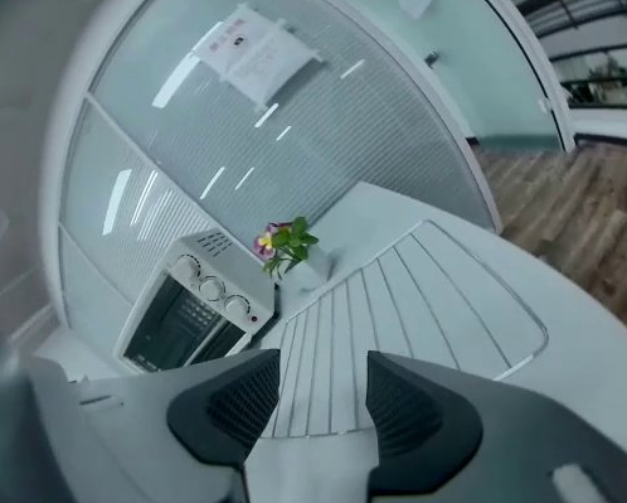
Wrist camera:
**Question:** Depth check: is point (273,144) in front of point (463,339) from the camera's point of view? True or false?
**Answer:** False.

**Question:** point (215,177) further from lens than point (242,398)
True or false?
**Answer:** True.

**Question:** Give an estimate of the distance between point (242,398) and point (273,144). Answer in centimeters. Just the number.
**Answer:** 83.4

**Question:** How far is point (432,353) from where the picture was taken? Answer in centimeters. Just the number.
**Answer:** 12.0

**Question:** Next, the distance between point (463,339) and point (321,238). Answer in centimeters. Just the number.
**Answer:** 49.9

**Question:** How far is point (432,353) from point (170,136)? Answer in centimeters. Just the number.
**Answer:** 111.2

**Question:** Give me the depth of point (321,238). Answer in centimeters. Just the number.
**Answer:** 58.8

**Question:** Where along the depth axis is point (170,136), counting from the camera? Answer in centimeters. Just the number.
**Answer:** 68.4

